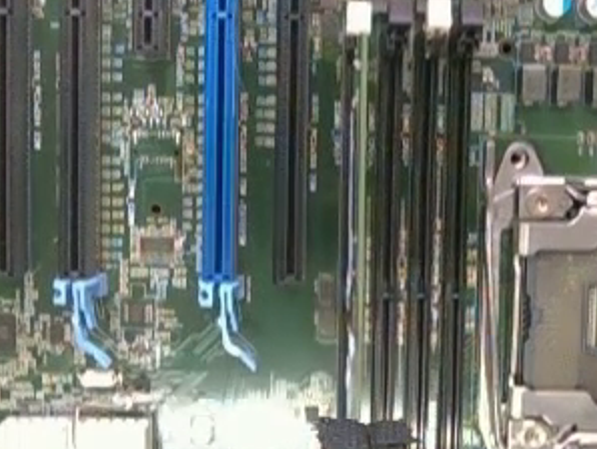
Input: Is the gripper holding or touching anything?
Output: Nothing that can be seen
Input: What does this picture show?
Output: It shows a close-up of a green motherboard with expansion slots, memory slots and part of a processor socket.
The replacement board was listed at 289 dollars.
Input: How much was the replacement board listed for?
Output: 289 dollars
Input: How far from the camera would you say the white latches @ x=359, y=19 is?
Output: About 21.0 cm.
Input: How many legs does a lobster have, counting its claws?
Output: Ten
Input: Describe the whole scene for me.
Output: This is a close view of a green computer circuit board. Long expansion slots, one of them bright blue, run down the left and middle, with narrow memory slots to their right. Part of a metal-framed processor socket shows at the right edge, and the bottom of the picture has a bright, washed-out area.
